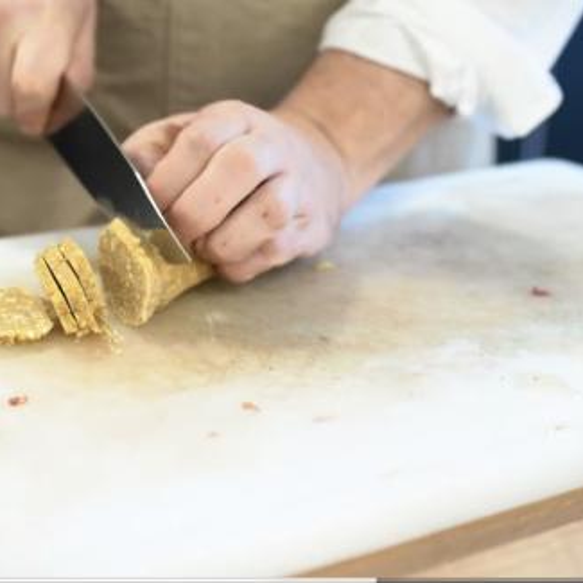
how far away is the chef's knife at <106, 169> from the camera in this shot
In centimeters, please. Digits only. 106.8
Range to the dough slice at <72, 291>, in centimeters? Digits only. 98.7
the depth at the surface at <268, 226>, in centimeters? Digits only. 102.3
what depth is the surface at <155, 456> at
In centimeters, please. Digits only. 87.6
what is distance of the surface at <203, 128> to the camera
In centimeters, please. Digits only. 100.5
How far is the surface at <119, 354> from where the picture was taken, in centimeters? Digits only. 98.2
